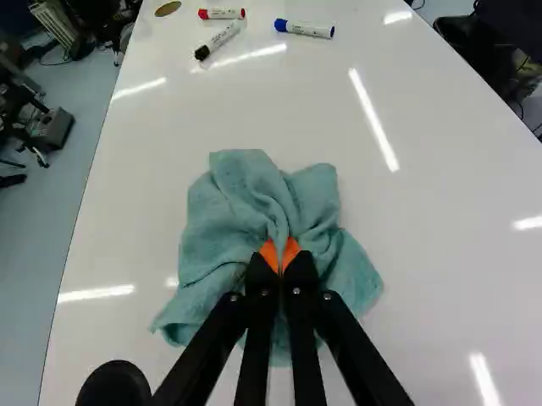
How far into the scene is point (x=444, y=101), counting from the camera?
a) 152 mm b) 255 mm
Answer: b
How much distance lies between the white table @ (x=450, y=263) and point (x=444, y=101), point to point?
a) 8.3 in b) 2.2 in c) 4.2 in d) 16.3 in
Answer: a
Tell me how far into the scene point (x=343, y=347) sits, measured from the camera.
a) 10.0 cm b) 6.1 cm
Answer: a
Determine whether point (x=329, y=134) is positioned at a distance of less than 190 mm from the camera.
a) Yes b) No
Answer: b
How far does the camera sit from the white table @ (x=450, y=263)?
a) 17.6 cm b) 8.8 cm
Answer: a
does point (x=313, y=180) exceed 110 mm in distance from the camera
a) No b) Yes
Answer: b
